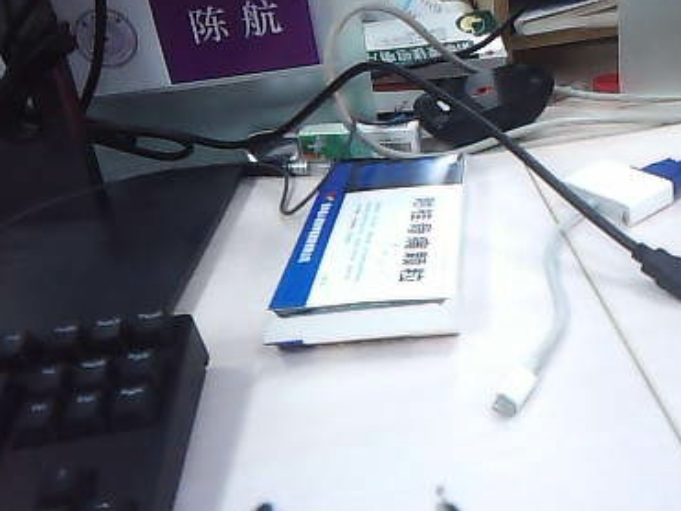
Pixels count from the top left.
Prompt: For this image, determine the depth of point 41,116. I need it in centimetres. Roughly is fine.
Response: 57

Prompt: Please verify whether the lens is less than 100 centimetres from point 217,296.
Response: Yes

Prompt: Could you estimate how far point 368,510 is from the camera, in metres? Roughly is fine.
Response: 0.33

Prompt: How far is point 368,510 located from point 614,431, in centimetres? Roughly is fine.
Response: 11

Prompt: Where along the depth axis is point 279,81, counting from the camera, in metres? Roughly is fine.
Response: 0.63

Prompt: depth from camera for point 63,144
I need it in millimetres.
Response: 588

